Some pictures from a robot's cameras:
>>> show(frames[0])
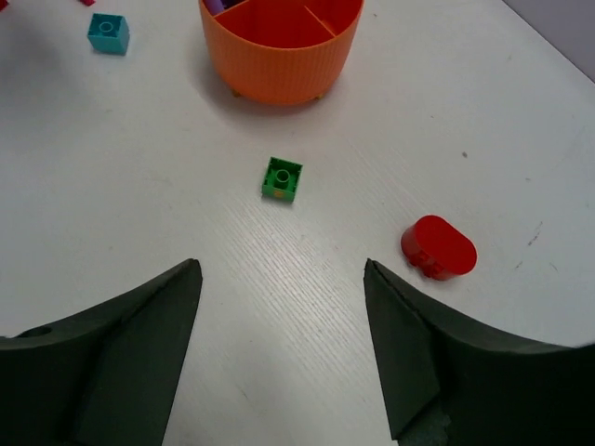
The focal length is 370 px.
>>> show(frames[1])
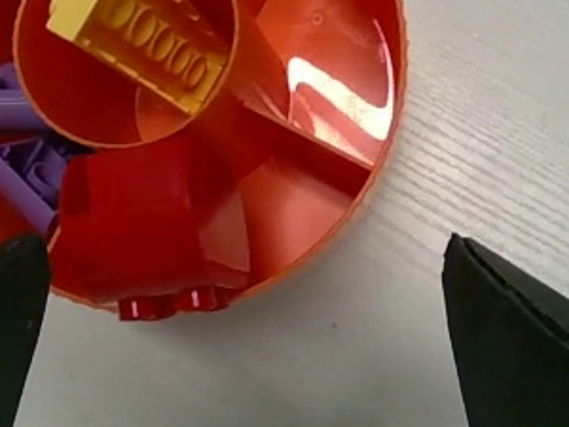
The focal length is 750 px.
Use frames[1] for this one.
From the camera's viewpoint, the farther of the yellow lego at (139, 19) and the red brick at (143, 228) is the yellow lego.
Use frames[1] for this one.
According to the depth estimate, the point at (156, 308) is 20.3 centimeters from the camera.
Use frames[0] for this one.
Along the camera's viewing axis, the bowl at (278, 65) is 31.2 centimeters out.
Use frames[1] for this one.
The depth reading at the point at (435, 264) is 29.6 centimeters.
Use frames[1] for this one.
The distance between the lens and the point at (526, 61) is 29.5 centimeters.
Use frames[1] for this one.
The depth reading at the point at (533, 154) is 29.3 centimeters.
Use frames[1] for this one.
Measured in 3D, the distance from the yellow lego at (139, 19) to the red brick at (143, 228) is 7.0 centimeters.
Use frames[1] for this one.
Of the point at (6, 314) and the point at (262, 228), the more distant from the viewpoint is the point at (262, 228).
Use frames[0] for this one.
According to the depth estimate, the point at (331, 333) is 32.0 centimeters from the camera.
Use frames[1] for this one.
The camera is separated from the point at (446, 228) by 29.6 centimeters.
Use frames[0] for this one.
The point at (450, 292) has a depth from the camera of 34.3 centimeters.
